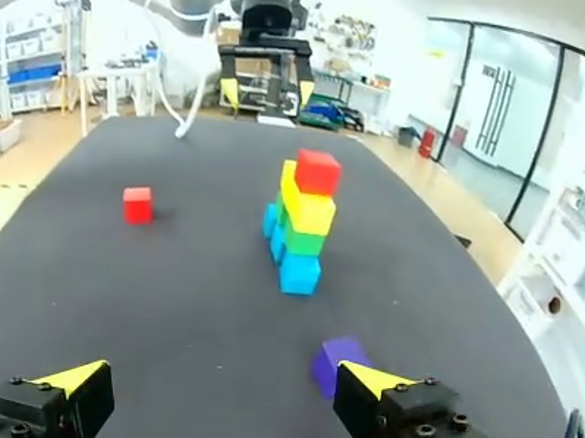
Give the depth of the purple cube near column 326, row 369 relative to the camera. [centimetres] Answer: The purple cube near column 326, row 369 sits about 20.1 centimetres away.
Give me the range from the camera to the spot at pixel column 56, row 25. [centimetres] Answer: About 274.6 centimetres from the camera.
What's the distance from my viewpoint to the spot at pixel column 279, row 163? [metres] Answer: It's 0.562 metres away.
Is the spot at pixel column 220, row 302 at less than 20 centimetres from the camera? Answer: nope
